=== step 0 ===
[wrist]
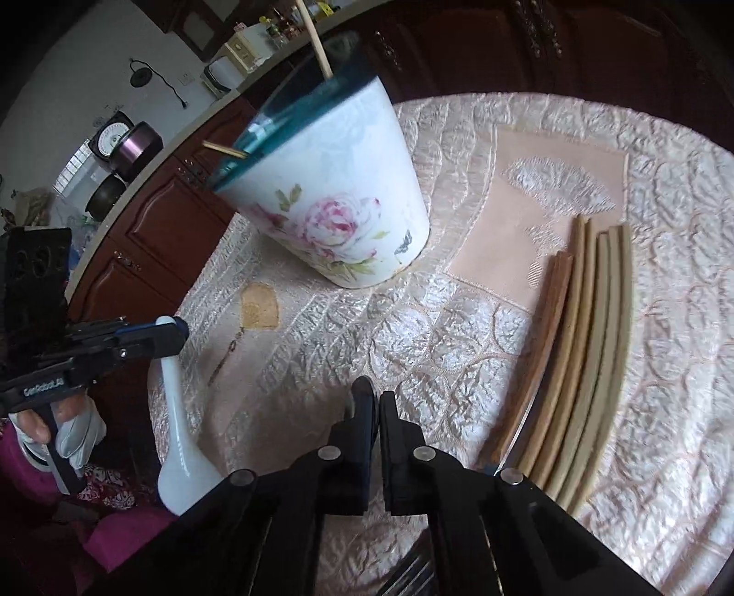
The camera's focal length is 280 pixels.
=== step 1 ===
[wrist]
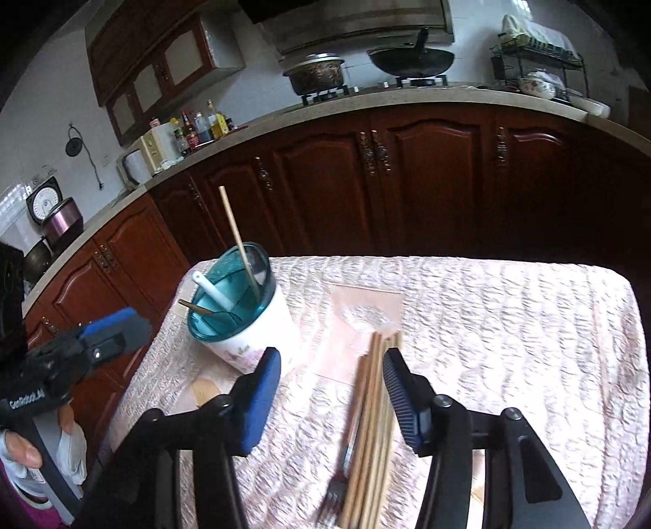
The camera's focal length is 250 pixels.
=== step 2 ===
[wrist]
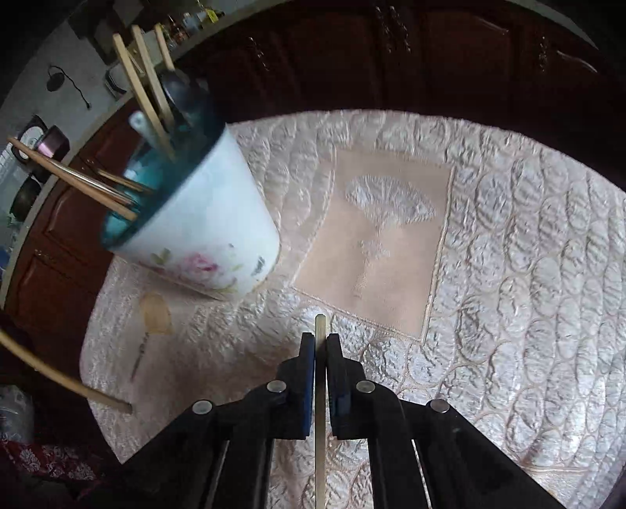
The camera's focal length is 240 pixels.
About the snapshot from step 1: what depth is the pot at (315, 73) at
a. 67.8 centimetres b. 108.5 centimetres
a
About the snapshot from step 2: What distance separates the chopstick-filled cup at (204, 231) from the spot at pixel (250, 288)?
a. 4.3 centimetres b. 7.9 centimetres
b
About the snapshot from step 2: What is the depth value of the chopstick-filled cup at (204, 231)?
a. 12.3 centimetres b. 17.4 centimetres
a
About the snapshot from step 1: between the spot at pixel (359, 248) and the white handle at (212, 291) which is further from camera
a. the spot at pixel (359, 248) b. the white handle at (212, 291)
a
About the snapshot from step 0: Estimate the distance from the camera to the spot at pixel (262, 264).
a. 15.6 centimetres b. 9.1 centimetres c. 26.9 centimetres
c
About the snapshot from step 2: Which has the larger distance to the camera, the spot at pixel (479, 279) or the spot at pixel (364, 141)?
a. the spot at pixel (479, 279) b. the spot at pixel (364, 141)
b
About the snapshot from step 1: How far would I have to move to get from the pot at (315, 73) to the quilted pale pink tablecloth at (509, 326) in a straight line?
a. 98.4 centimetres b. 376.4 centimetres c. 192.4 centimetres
a
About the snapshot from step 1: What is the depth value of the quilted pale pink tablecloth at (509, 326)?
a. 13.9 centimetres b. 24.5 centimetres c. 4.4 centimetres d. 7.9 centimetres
b
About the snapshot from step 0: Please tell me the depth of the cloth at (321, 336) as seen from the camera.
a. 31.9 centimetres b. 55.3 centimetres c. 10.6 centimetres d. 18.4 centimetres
d
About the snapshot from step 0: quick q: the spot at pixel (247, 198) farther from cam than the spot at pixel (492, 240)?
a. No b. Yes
a
